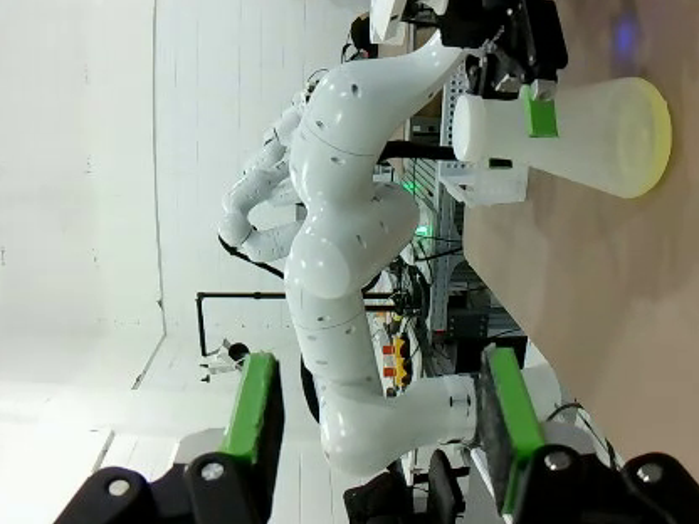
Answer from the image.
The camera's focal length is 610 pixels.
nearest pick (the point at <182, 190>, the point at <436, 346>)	The point at <436, 346>
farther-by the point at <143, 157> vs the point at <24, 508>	1.5 m
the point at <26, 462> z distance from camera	2.8 m
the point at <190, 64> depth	3.8 m
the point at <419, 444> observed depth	0.9 m
